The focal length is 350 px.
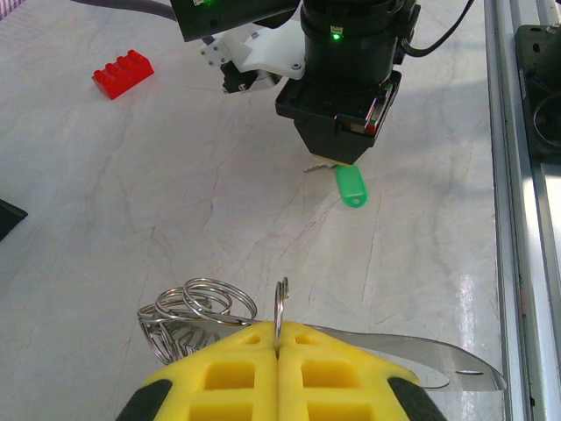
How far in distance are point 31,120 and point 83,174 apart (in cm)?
12.8

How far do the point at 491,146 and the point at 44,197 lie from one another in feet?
1.418

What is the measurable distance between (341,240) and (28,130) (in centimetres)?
37.6

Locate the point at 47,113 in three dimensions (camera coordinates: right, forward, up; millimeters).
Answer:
(-272, 407, 117)

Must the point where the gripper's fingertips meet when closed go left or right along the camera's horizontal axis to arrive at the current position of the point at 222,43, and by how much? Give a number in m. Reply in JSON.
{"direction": "left", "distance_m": 0.037}

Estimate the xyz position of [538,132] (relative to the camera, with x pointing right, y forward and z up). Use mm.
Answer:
(236, 306, 71)

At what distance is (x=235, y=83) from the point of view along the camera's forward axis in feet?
0.855

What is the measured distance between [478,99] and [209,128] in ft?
0.914

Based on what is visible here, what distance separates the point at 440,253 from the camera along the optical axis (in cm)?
26.6

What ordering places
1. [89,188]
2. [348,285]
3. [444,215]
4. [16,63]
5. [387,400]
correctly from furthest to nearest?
[16,63] → [89,188] → [444,215] → [348,285] → [387,400]

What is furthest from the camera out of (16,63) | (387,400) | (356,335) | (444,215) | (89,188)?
(16,63)

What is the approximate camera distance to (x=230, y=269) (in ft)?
0.909

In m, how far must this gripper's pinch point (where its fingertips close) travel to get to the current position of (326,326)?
0.165

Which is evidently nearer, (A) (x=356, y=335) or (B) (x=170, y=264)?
(A) (x=356, y=335)

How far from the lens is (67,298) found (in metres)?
0.277

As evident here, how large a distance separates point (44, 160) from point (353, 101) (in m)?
0.332

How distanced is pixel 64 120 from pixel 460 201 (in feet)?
1.402

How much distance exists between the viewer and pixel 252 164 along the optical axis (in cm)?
33.3

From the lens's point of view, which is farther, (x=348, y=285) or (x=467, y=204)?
(x=467, y=204)

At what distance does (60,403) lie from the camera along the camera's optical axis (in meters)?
0.236

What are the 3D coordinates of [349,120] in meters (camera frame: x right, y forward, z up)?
(0.045, 0.211, 0.056)

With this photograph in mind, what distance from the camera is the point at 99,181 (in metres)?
0.340

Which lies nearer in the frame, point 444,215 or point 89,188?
point 444,215

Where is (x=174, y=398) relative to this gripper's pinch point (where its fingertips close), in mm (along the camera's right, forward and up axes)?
(-18, -35, 4)

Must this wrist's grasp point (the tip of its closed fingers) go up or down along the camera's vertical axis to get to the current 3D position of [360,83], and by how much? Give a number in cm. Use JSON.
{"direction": "up", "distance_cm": 11.4}

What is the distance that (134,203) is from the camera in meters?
0.323

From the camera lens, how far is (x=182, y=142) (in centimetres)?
35.8
